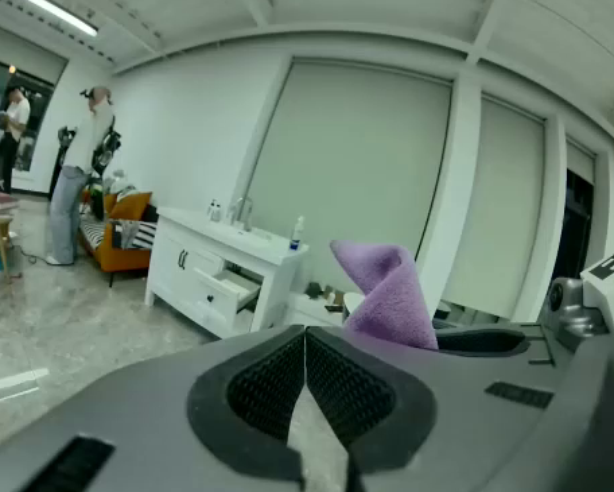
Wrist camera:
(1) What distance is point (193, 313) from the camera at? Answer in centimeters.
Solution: Close to 120.4 centimeters.
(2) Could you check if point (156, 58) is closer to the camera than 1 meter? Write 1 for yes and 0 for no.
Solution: 0
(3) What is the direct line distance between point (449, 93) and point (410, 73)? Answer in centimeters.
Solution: Roughly 39.5 centimeters in a straight line.
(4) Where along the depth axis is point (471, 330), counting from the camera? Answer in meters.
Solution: It's about 0.124 meters away.
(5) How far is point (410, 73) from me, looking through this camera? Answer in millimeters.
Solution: Close to 1346 millimeters.
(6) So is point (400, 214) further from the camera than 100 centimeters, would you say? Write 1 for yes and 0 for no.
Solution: 1
